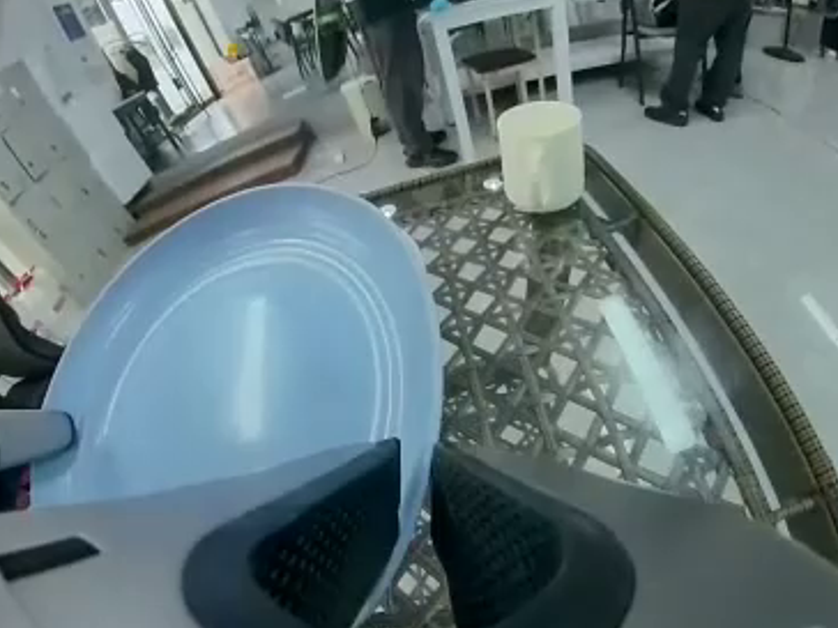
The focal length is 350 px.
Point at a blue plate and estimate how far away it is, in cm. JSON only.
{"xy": [240, 353], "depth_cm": 17.6}
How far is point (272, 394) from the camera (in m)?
0.16
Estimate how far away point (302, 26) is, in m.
3.65
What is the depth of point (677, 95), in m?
1.44
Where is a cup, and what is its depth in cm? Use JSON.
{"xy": [542, 157], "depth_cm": 29.3}
